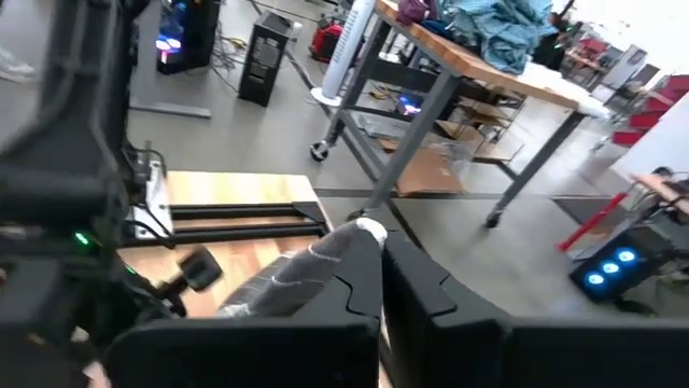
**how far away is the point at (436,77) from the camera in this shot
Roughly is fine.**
217 cm

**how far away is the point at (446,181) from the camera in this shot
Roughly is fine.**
195 cm

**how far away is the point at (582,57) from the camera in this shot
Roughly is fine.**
464 cm

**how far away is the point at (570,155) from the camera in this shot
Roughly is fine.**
467 cm

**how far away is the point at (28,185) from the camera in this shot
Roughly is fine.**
25 cm

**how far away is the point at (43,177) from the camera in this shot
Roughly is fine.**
25 cm

